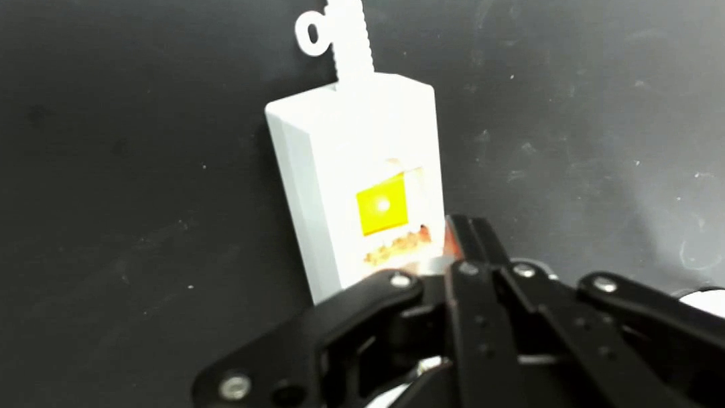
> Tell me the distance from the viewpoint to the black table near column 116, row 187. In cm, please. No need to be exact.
The camera is 19cm from the black table near column 116, row 187.
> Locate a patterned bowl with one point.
I'd need a view that shows the patterned bowl, and this one doesn't.
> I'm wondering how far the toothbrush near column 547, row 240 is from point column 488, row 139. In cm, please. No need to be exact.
I can't tell, because I don't see any toothbrush.
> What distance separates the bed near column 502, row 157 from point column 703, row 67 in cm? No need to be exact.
I can't find the bed in this picture.
